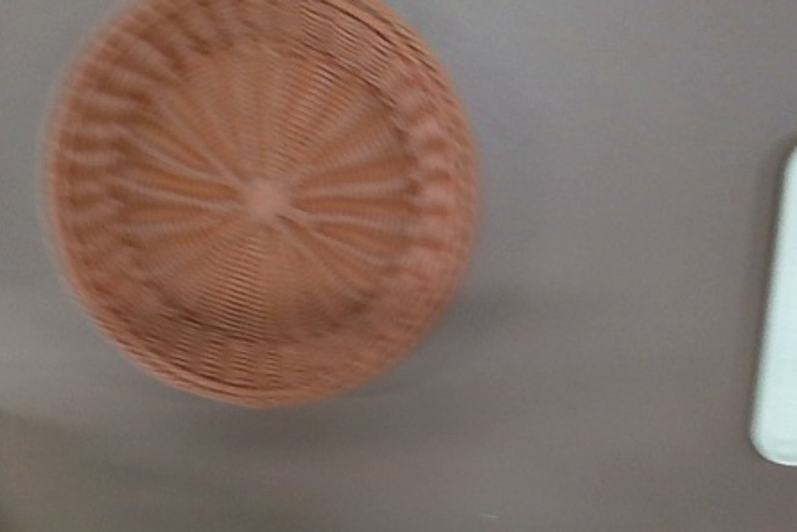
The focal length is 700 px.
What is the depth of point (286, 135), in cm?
50.2
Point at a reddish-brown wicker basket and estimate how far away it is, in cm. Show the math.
Pixel: (264, 169)
Endpoints: (50, 194), (475, 174)
Size in pixels = sqrt((475 - 50)^2 + (194 - 174)^2) = 425 px
Real size: about 28.8 cm
Depth = focal length * real size / size in pixels = 700 * 28.8 / 425 = 47.4 cm
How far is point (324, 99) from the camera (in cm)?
49.6
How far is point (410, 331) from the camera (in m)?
0.50
